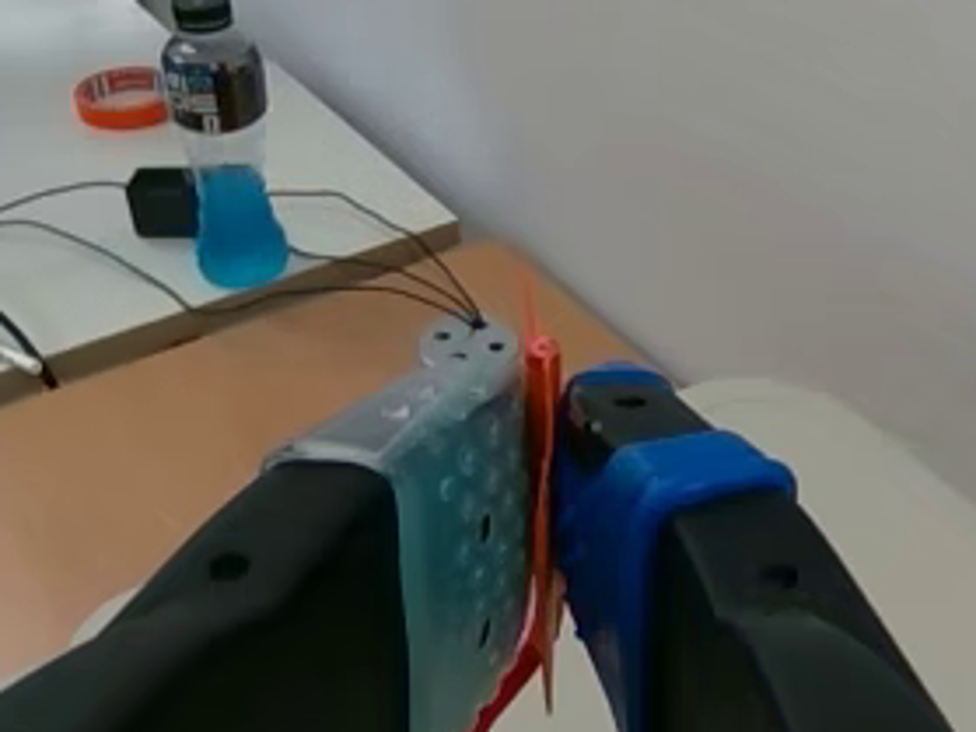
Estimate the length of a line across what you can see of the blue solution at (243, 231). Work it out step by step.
Physical span ≈ 9.4 cm
Edges: (243, 166), (243, 288)
Span in pixels = 288 - 166 = 122 px
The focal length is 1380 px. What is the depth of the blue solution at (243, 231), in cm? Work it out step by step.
Distance = focal length × physical span / span in pixels = 1380 × 9.4 / 122 = 106.3 cm
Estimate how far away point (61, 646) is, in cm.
78.1
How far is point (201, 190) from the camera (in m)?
1.031
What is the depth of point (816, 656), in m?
0.081
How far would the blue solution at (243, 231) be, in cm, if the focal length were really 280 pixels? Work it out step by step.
Distance = focal length × physical span / span in pixels = 280 × 9.4 / 122 = 21.6 cm
